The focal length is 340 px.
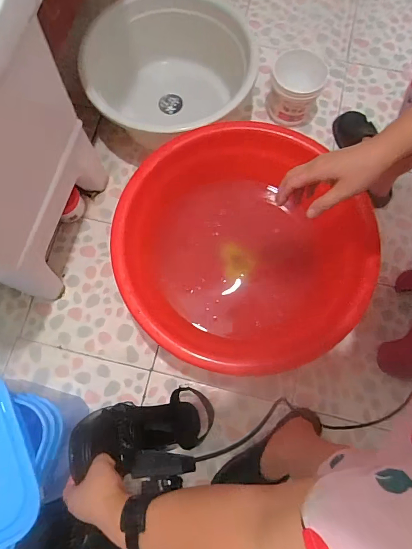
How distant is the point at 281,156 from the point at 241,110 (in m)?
0.24

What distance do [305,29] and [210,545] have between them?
1144mm

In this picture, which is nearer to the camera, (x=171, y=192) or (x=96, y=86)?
(x=171, y=192)

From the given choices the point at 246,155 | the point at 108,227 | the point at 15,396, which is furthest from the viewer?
the point at 108,227

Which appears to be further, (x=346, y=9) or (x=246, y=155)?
(x=346, y=9)

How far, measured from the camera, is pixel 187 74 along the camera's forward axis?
88.8cm

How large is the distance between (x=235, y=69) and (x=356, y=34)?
353mm

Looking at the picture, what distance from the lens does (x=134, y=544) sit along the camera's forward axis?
34.3cm

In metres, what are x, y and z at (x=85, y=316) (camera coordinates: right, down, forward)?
(-0.267, 0.092, 0.751)

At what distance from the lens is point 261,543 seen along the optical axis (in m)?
0.26

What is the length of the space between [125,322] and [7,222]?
1.014 ft

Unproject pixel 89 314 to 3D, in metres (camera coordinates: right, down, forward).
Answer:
(-0.258, 0.089, 0.752)

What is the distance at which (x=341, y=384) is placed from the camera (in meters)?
0.73

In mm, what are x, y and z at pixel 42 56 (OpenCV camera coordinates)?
(-252, -335, 523)

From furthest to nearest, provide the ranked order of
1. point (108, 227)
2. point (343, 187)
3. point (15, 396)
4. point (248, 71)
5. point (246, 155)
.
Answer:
point (248, 71)
point (108, 227)
point (246, 155)
point (15, 396)
point (343, 187)

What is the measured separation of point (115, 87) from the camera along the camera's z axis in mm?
852

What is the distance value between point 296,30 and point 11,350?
108.8 cm

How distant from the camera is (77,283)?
0.77 m

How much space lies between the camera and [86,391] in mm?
714

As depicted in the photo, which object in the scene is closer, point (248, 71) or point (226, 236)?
point (226, 236)

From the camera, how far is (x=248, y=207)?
2.476 feet

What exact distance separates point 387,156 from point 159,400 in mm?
588

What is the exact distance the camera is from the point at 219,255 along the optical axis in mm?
757
